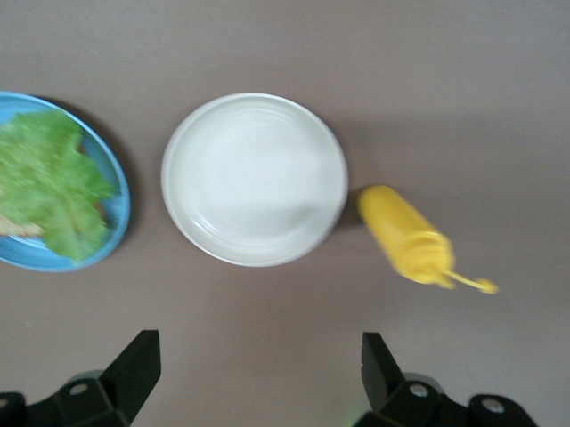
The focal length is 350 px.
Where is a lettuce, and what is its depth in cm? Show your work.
Position in the image: (52, 184)
Edges: (56, 110), (56, 253)
Size in the image = 253 - 110 = 143 px
Physical size ≈ 15.1 cm
Distance from the camera = focal length * physical size / size in the image = 350 * 15.1 / 143 = 37.0 cm
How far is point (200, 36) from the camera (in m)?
0.339
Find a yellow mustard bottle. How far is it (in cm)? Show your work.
Position in the image: (419, 251)
Edges: (400, 273), (438, 231)
Size in the image = sqrt((438 - 400)^2 + (273 - 231)^2) = 57 px
Physical size ≈ 4.9 cm
Distance from the camera = focal length * physical size / size in the image = 350 * 4.9 / 57 = 30.1 cm
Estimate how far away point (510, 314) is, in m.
0.503
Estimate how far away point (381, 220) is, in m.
0.353
